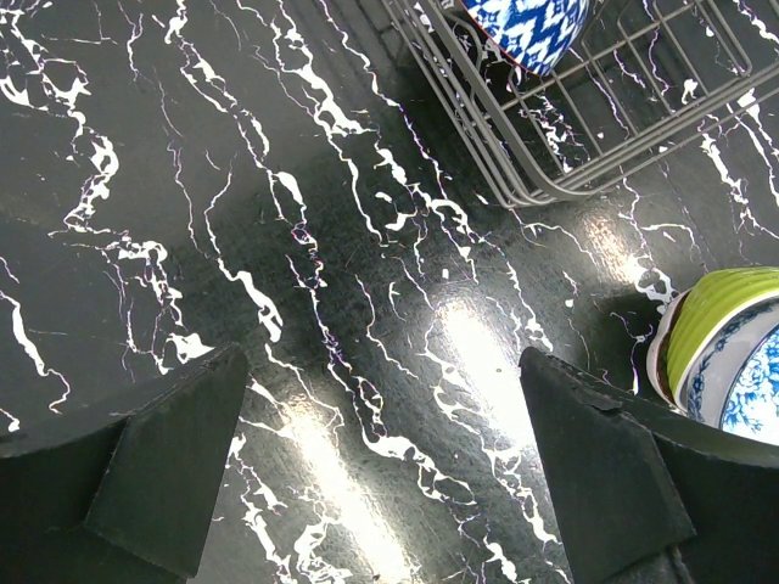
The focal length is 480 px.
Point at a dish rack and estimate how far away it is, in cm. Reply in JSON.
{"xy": [655, 72], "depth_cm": 35.2}
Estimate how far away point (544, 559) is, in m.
0.318
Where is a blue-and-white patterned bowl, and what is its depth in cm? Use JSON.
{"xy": [533, 31], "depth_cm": 25.1}
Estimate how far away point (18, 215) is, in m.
0.309
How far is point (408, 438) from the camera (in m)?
0.317
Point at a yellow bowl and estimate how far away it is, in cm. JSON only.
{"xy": [723, 292], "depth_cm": 25.4}
